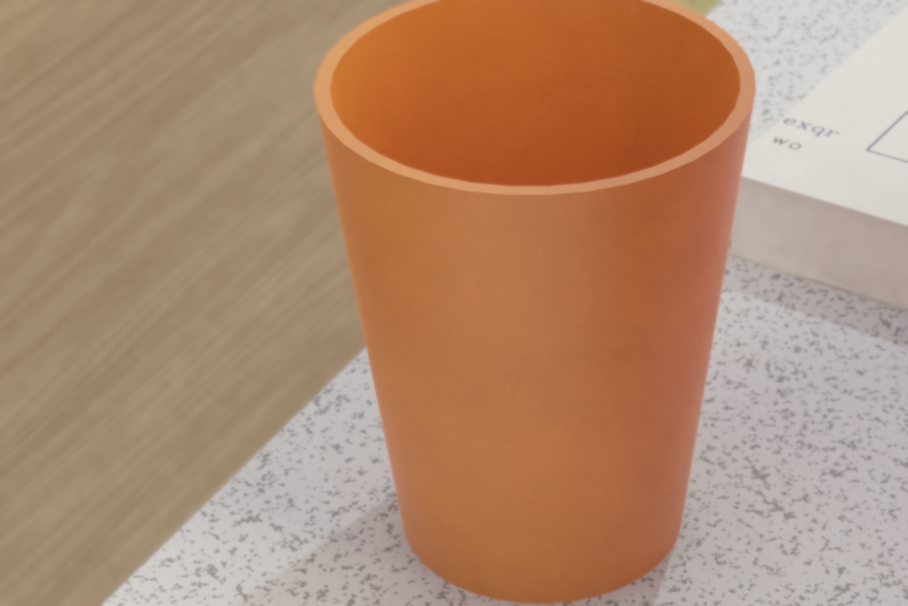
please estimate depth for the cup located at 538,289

I'd estimate 52.9cm.

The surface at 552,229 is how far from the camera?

Estimated at 52.0cm.

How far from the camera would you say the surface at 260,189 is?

105.4cm.

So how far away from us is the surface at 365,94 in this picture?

57.2cm or so.

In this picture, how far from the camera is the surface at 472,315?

53.6cm, roughly.

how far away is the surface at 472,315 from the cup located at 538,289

Roughly 1.5cm.

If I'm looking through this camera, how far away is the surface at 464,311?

Close to 53.6cm.

